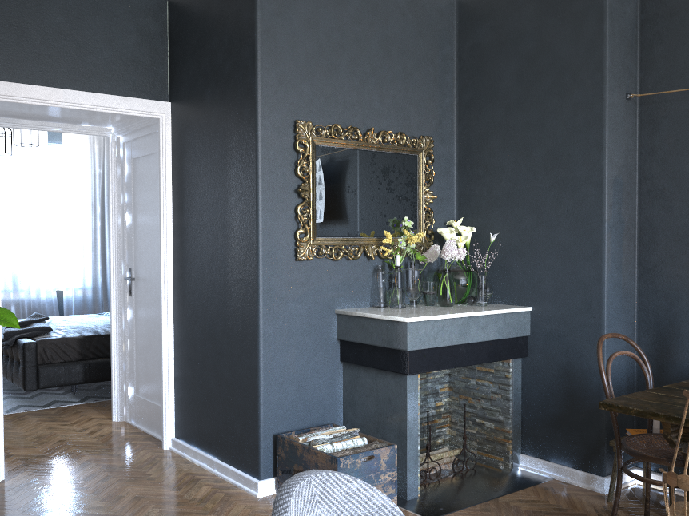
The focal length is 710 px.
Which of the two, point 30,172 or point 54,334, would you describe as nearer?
point 54,334

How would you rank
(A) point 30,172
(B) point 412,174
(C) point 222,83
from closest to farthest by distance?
1. (C) point 222,83
2. (B) point 412,174
3. (A) point 30,172

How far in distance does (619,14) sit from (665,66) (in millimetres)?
376

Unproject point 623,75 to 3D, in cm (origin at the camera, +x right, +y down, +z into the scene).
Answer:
(152, -100, 388)

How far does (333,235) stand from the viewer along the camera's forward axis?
13.3 ft

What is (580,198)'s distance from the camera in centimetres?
393

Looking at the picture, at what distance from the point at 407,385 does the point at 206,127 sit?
1921 mm

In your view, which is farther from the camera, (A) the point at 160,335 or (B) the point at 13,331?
(B) the point at 13,331

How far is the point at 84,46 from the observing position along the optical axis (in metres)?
4.32

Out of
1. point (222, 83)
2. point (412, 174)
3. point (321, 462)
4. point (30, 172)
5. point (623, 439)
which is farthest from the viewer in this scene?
point (30, 172)

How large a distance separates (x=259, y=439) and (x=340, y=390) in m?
0.57

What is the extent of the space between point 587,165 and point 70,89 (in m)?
3.04

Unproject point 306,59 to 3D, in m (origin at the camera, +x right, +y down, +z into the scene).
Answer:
(-0.21, -1.10, 3.94)

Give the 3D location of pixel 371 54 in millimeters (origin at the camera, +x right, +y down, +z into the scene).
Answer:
(159, -1208, 4223)

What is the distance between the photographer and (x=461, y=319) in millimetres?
3852

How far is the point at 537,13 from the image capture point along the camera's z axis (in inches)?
163

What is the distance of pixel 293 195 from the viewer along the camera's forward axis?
390 cm

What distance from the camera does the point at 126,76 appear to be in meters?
4.48

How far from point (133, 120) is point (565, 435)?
138 inches

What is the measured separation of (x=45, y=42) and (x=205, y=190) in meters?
1.27

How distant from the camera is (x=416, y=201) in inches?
174

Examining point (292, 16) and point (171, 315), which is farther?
point (171, 315)

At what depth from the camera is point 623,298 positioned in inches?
154
